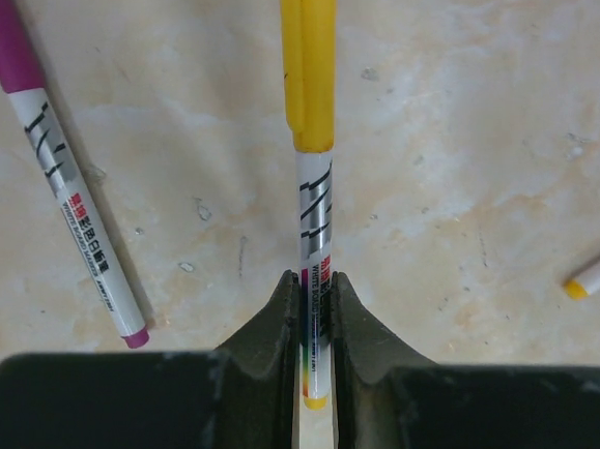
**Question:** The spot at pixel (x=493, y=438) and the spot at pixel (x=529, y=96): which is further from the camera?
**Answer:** spot at pixel (x=529, y=96)

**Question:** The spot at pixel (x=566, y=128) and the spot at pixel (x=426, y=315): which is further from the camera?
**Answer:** spot at pixel (x=426, y=315)

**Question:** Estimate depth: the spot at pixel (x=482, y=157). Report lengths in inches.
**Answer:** 6.4

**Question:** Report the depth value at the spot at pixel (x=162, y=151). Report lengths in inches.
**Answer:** 5.8

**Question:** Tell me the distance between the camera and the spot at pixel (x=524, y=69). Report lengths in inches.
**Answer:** 5.9

